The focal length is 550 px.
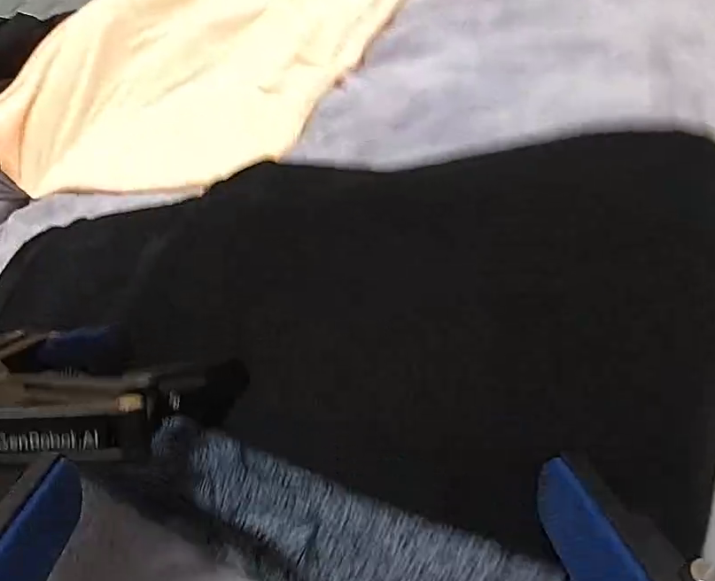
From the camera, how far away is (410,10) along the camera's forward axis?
1.475 ft

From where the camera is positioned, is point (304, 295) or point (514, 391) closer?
point (514, 391)

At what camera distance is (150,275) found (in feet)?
0.98

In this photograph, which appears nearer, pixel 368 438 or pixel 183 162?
pixel 368 438

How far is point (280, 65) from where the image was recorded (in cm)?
47.9

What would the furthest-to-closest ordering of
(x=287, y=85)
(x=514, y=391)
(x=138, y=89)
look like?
(x=138, y=89), (x=287, y=85), (x=514, y=391)

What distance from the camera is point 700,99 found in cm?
21.2

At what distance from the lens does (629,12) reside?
290 millimetres

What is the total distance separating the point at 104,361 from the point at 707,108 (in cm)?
32.7

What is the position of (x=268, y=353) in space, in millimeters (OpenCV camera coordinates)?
(-36, 26, 218)

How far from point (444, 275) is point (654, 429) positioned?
0.304ft

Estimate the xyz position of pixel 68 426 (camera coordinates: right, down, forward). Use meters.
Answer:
(-0.087, 0.041, 0.146)

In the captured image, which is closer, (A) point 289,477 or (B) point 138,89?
(A) point 289,477

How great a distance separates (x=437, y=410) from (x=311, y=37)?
0.42 metres

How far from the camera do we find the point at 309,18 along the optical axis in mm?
507

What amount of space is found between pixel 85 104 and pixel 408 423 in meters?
0.72

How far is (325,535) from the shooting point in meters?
0.16

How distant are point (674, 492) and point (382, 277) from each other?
131mm

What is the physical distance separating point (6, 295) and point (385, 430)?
0.39 meters

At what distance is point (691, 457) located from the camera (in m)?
0.12

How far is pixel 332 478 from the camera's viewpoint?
17.4 cm

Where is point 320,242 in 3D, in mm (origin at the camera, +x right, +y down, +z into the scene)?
(-16, -21, 238)

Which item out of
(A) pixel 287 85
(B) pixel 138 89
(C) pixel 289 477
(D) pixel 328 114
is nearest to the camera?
(C) pixel 289 477
